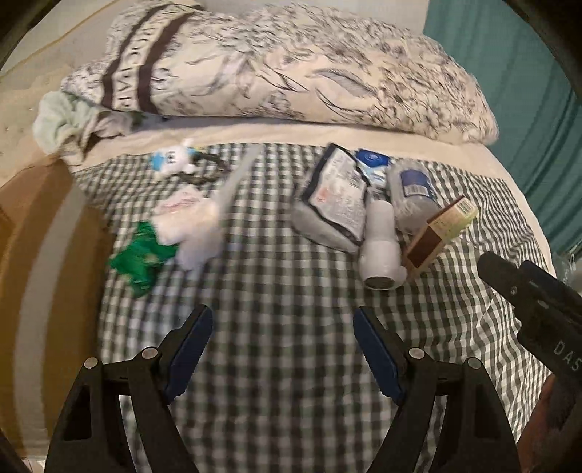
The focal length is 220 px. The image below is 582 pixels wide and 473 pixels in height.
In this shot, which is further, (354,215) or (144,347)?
(354,215)

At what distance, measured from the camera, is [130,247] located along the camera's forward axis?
0.20 m

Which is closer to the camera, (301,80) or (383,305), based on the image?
(383,305)

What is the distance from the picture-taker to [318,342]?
0.18 meters

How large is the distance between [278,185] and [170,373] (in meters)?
0.26

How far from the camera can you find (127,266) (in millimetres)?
195

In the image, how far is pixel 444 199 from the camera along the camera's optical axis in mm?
283

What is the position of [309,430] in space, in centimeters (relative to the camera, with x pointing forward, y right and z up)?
(14.1, 2.3, -15.2)

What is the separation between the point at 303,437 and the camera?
13.7 cm

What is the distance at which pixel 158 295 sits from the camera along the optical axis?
199mm

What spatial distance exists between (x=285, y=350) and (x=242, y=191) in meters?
0.20

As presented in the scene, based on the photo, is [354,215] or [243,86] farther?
[243,86]

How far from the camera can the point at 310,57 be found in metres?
0.27

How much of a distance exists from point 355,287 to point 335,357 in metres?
0.07

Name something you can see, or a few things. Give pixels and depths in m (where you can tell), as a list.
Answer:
- brown box (440,233): 0.166 m
- green packet (140,257): 0.199 m
- white bottle (380,246): 0.204 m
- floral pillow (291,69): 0.276 m
- grey pouch (335,197): 0.225 m
- pale green cloth (62,116)

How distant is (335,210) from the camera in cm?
21.9

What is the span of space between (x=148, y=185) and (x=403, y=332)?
15.20 inches

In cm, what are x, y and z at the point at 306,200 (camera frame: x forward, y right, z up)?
(20.0, 2.2, 4.4)
